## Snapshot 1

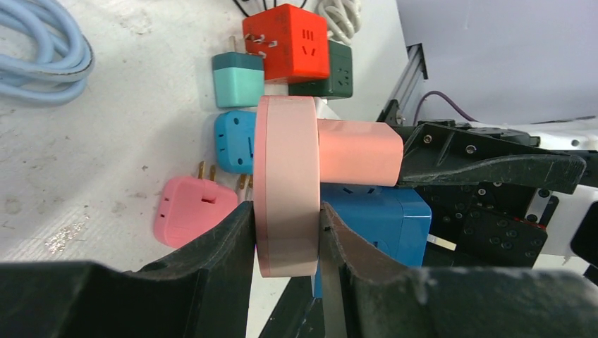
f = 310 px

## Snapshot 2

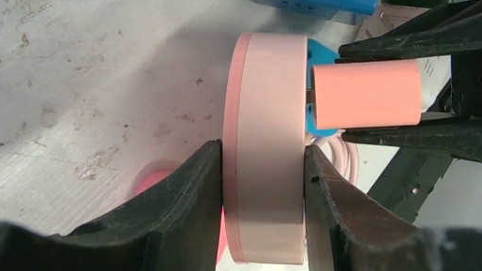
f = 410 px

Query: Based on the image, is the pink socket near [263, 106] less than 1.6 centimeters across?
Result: nope
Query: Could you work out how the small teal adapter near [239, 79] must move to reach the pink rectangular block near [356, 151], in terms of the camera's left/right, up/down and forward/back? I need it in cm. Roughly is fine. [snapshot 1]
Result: right 8 centimeters, down 7 centimeters, back 11 centimeters
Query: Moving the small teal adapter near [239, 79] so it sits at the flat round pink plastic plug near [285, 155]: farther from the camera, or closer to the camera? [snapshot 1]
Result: closer
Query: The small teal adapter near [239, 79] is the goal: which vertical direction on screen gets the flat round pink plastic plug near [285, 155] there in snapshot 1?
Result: up
